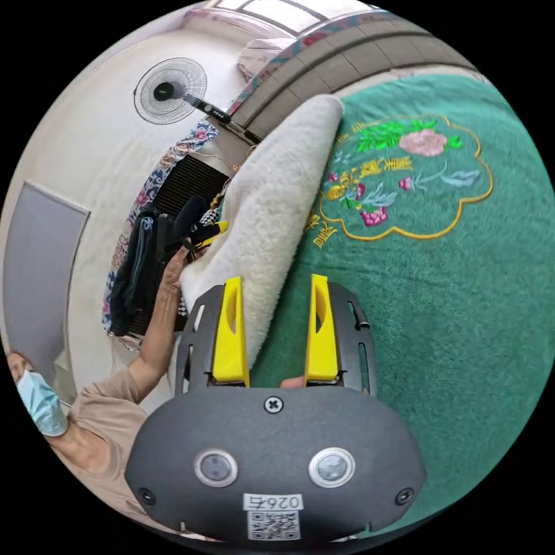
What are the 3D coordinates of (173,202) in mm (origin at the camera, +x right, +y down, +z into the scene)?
(-785, -598, 986)

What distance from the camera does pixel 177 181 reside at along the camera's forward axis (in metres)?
0.95

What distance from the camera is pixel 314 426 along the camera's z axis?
0.04m

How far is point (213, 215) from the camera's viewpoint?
712 millimetres

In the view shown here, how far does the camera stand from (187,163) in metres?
0.95

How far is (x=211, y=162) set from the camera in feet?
3.54

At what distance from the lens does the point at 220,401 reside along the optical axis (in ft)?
0.14

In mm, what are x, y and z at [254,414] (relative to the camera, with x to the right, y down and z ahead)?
(-8, 42, 41)

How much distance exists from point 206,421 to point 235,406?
11 millimetres

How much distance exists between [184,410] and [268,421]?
1.14 inches

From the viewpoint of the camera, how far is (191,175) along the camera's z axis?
99.7 cm

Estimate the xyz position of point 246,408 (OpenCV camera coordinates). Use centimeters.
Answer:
(-1.0, 4.0, 4.3)

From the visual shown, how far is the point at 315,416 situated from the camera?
40 mm

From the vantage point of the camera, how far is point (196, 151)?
0.98 meters

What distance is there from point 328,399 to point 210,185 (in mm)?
1434

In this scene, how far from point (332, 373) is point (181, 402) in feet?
0.20
